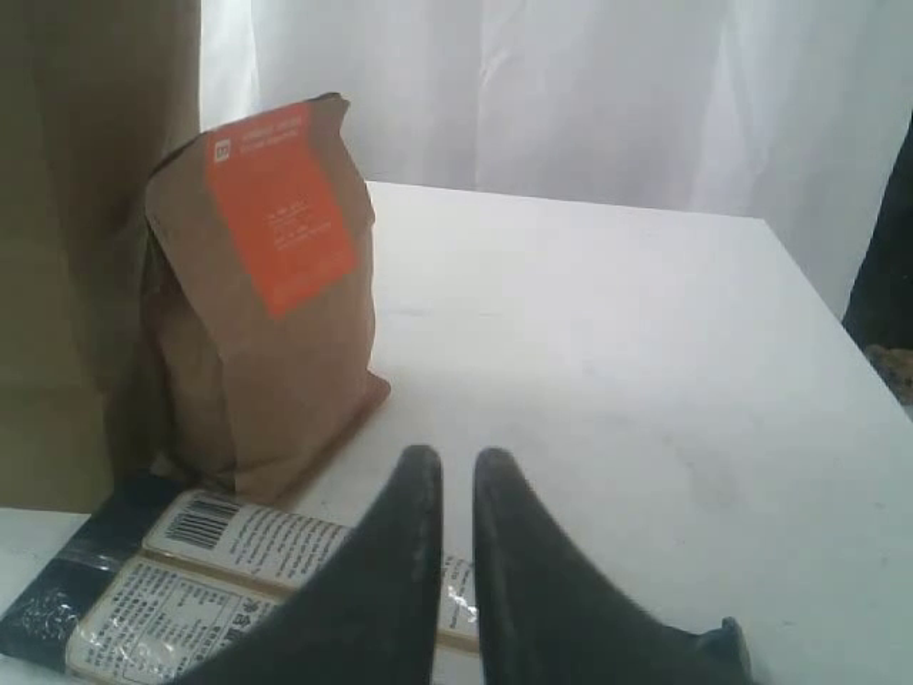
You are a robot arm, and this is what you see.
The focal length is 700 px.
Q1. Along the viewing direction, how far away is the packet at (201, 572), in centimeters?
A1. approx. 29.2 centimeters

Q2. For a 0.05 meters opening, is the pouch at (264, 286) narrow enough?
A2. no

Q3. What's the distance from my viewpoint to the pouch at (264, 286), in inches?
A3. approx. 12.3 inches

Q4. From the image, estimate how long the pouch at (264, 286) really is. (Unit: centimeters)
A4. approx. 18.2 centimeters

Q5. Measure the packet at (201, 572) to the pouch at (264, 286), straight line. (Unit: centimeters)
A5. approx. 12.3 centimeters

